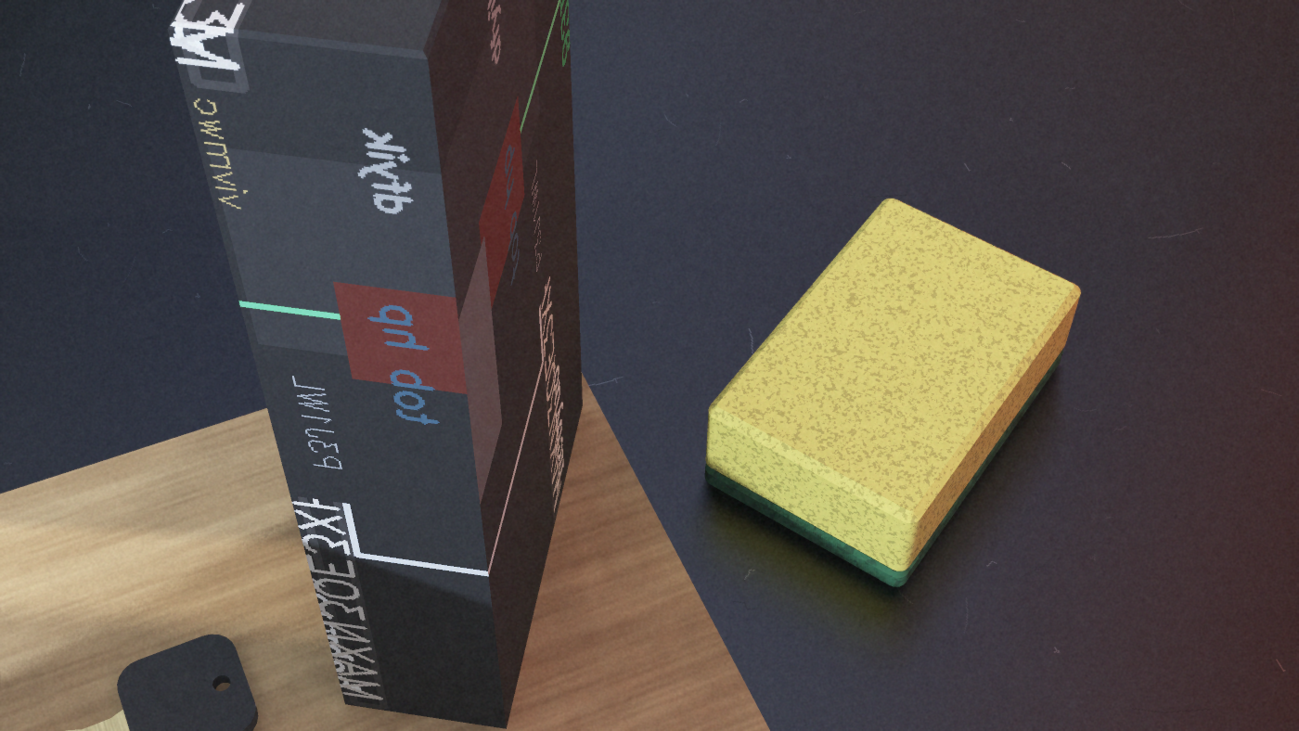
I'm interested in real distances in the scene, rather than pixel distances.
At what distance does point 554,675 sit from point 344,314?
0.471 feet

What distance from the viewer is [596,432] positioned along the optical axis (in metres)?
0.449

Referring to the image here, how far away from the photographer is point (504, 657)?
38.0cm

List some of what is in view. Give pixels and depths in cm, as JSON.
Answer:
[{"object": "box", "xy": [405, 312], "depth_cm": 28.7}]

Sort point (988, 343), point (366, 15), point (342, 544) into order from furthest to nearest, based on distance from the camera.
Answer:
point (988, 343) > point (342, 544) > point (366, 15)

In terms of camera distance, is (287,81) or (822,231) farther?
(822,231)

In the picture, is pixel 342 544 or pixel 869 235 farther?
pixel 869 235

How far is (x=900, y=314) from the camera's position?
1.430 ft

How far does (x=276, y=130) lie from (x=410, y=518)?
0.326 ft

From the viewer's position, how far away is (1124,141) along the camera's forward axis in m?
0.518

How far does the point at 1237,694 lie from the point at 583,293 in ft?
0.636

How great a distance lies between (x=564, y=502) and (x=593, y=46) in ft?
0.553

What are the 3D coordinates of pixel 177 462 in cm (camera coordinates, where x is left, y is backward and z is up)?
(11.8, -44.3, -2.4)

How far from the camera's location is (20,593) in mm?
418

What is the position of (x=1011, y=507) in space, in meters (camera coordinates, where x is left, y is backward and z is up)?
(-0.089, -0.436, -0.035)

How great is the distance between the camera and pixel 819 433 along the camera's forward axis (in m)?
0.413

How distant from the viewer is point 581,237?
492 mm

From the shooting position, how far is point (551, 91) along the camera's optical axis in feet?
1.134
